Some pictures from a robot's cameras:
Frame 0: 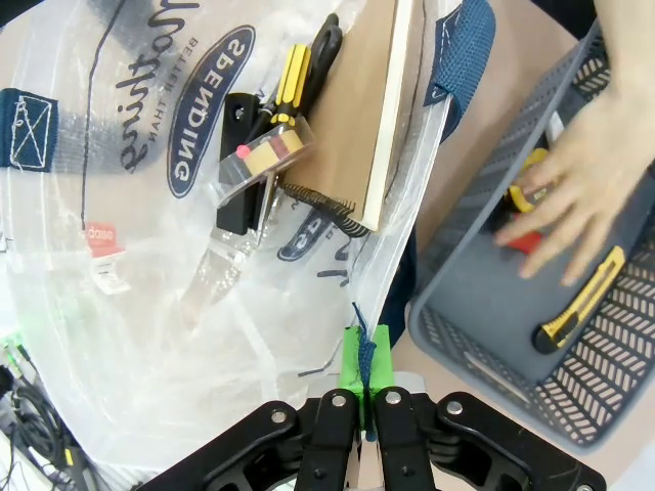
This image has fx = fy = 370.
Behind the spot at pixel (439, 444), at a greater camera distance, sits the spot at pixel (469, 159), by 228 millimeters.
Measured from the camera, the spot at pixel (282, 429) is 92 millimeters away.
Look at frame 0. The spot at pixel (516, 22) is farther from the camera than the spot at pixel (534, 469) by 231 millimeters.
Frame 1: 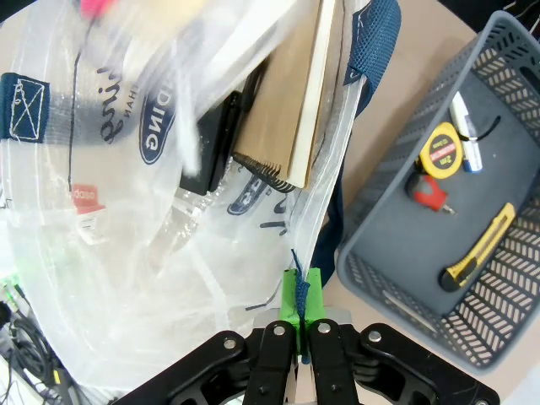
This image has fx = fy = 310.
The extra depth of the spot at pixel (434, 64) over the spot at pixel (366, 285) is 48 millimeters.
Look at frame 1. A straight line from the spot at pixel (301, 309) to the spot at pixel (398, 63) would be 324 millimeters long.
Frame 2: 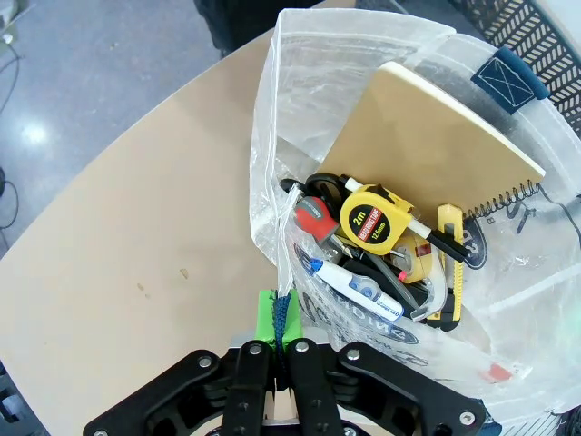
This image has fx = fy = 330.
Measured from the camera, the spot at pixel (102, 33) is 1324 millimeters away.
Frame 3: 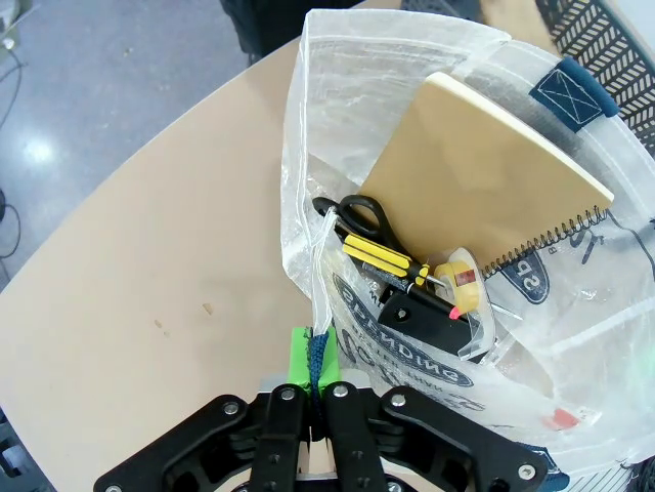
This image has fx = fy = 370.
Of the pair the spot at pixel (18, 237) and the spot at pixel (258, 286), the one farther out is the spot at pixel (18, 237).
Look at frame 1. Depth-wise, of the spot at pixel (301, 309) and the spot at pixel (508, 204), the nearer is the spot at pixel (301, 309).
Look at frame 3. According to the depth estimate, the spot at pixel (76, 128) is 1308 millimeters from the camera.
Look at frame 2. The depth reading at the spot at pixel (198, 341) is 357 millimeters.
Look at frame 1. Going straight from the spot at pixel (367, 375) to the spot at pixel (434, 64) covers 361 millimeters.
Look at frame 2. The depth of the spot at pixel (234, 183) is 367 millimeters.
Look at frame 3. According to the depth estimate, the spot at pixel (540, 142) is 152 millimeters from the camera.
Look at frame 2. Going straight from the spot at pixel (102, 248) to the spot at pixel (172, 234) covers 98 millimeters.
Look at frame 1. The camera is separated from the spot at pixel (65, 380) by 615 millimeters.
